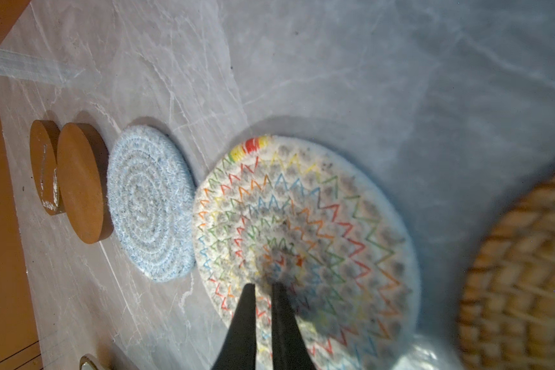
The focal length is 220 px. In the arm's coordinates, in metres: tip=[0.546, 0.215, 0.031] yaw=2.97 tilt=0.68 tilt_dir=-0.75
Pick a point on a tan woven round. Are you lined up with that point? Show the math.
Tan woven round: pixel (522, 303)
Spot straight below the gripper: (279, 279)
Offset right in the picture ≈ 0.076 m
Offset up in the picture ≈ 0.022 m (as if seen from straight overhead; perspective puts the point's pixel below the landing spot)
Picture right, in the arm's axes = (cos(yaw), sin(yaw)) = (cos(2.97), sin(2.97)) = (-0.985, 0.171)
Picture up, in the arm's axes = (-sin(yaw), cos(yaw)) = (-0.171, -0.985)
Move = offset right * picture right + offset up * picture up = 0.076 * (-0.985, 0.171) + 0.022 * (-0.171, -0.985) = (-0.079, -0.009) m
Target = tip + move = (0.546, 0.215) + (-0.079, -0.009) = (0.467, 0.206) m
Length of the move = sqrt((-0.079)^2 + (-0.009)^2) = 0.080 m
Lined up (within 0.02 m)? 0.080 >= 0.02, so no
